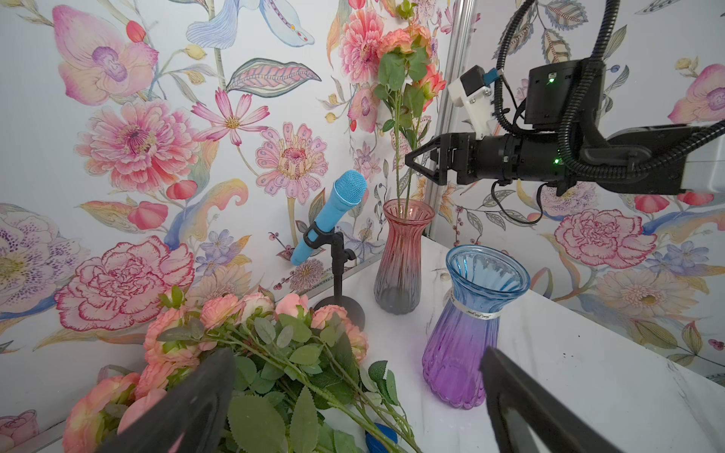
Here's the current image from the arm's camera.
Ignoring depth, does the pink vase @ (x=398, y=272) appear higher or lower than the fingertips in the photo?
higher
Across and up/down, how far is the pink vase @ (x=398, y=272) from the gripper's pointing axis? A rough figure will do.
3 in right, 9 in down
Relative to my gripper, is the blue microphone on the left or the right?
left
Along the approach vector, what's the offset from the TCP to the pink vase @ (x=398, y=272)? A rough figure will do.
14 in
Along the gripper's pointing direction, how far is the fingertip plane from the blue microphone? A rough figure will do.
11 in
